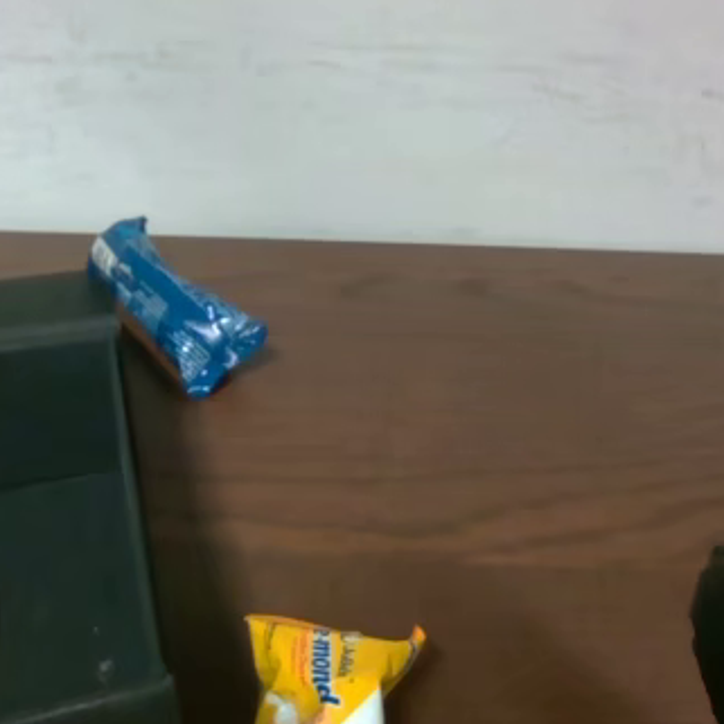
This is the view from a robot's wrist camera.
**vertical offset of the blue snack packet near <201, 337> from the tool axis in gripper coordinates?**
Down: 105 mm.

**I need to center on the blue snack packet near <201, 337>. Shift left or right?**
Left.

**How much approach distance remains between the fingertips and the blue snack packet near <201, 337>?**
311 mm.

